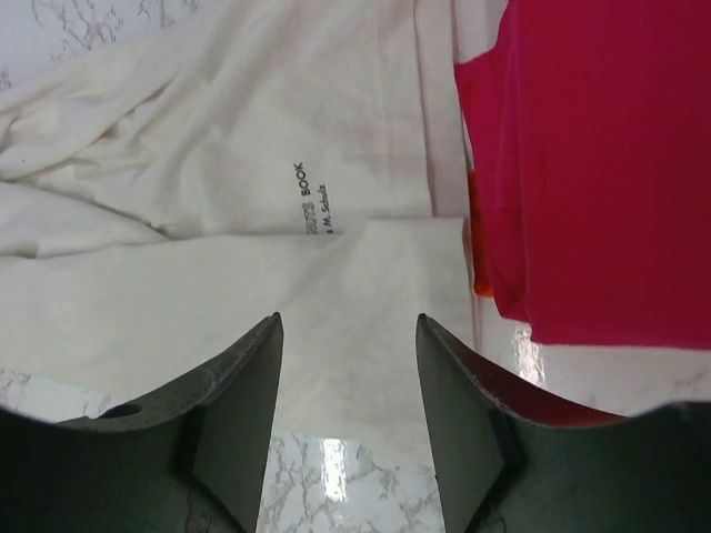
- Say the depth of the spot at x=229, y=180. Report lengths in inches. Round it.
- 11 in
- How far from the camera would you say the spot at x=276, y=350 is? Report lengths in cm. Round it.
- 14 cm
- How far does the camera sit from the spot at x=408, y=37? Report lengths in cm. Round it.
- 26 cm
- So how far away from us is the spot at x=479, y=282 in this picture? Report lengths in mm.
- 233 mm
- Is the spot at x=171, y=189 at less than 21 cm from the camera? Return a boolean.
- False
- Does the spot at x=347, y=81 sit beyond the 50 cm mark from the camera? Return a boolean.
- False
